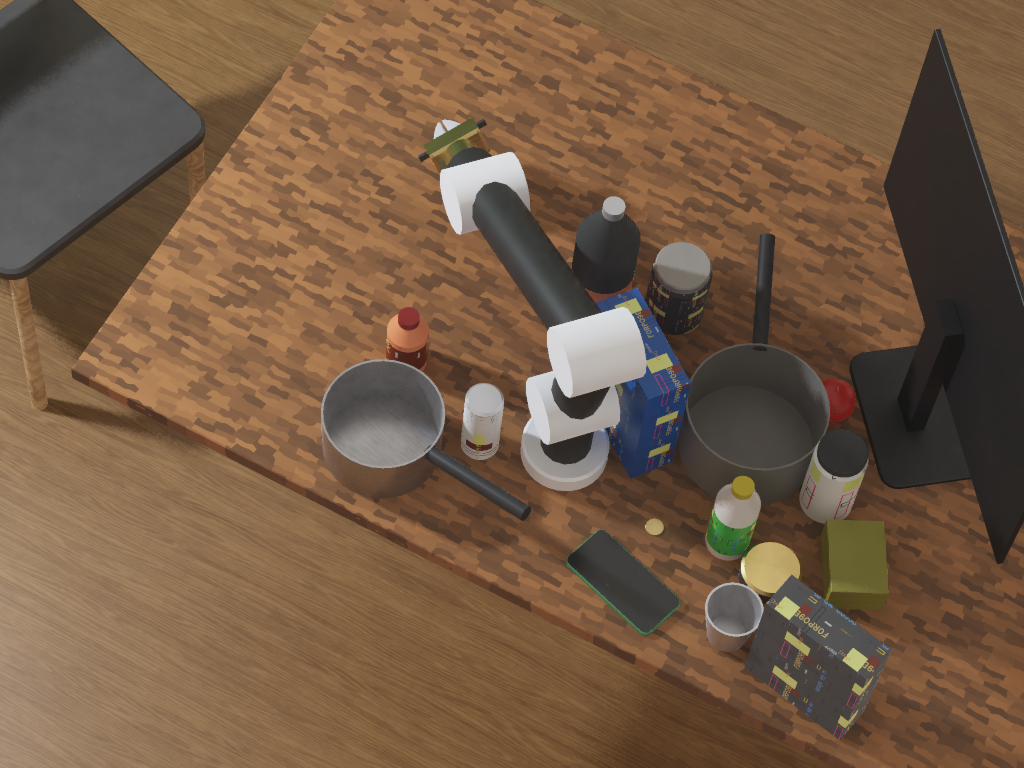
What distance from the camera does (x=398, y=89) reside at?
13.641 ft

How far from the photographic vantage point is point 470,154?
388.6cm

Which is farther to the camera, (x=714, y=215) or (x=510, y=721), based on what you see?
(x=510, y=721)

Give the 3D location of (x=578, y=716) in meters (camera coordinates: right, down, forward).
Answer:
(0.110, 0.549, 4.558)

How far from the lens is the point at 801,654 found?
141.05 inches

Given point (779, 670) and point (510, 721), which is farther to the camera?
point (510, 721)

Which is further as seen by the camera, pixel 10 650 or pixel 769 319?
pixel 10 650

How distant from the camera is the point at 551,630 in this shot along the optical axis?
463.2cm

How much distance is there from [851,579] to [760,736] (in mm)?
881

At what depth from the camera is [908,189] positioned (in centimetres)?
384.2

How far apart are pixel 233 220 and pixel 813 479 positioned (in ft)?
3.06

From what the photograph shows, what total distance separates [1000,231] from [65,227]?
5.339 feet

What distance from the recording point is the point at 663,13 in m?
5.28

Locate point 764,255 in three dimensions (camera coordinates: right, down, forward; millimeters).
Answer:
(355, -181, 3889)

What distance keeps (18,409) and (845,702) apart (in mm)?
1784

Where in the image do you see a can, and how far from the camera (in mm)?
[482, 421], 3754 mm

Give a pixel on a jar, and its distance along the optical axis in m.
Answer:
(679, 287), 3.868 m

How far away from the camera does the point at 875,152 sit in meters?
5.15

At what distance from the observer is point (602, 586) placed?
148.22 inches
